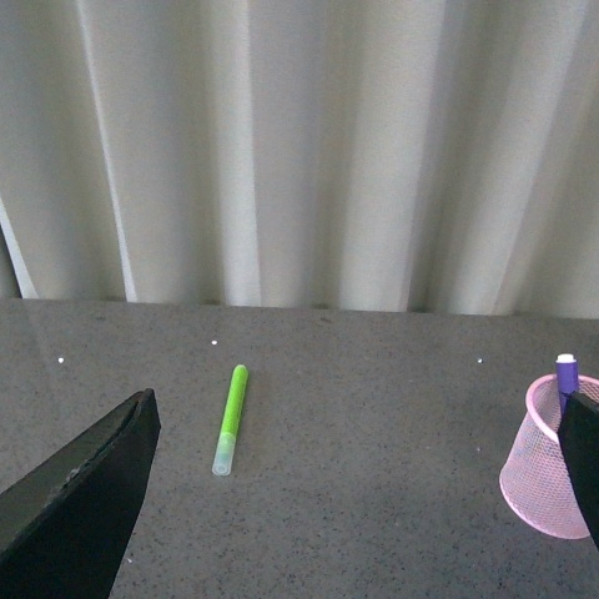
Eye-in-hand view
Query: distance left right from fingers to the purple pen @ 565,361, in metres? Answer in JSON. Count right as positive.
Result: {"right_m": 0.195}
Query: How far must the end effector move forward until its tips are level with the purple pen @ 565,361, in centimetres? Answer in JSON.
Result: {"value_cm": 24.0}
